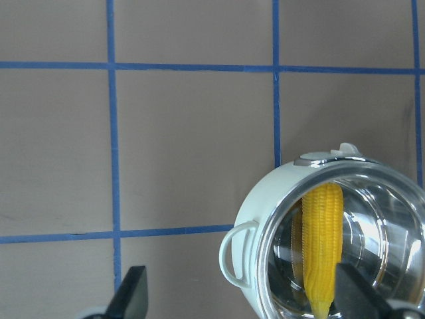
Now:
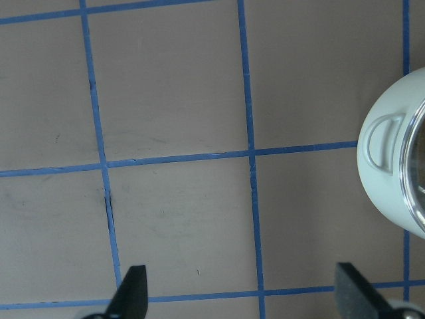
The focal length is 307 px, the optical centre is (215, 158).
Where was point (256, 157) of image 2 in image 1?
[121, 239]
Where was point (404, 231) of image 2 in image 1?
out of view
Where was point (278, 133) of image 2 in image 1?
[147, 213]
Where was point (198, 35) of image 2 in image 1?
[63, 103]
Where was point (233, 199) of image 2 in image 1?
[92, 287]
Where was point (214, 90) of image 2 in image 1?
[77, 163]
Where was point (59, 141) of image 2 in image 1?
out of view
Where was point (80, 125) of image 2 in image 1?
out of view
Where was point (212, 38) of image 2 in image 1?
[79, 108]
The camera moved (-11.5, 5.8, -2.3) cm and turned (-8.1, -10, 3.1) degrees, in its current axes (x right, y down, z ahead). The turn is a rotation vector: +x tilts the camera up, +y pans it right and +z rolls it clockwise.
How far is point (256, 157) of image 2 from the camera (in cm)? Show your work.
Match in image 1: (121, 239)
Lens distortion: small
Without the rotation = (121, 239) rotated by (8.1, 10, -3.1) degrees = (182, 195)
Disparity in x = 182 - 256 = -74 px
Pixels from centre = 182 - 215 = -33 px
Depth = (focal length * move right - pixels from centre * move ahead) / disparity = (307 * (-11.5) - (-33) * (-2.3)) / (-74) = (-3530.5 - 75.9) / (-74) = -3606.4 / (-74) = 48.7 cm
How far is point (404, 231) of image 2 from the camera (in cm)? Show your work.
Match in image 1: out of view, so can't triangulate
Estimated depth: about 49.1 cm
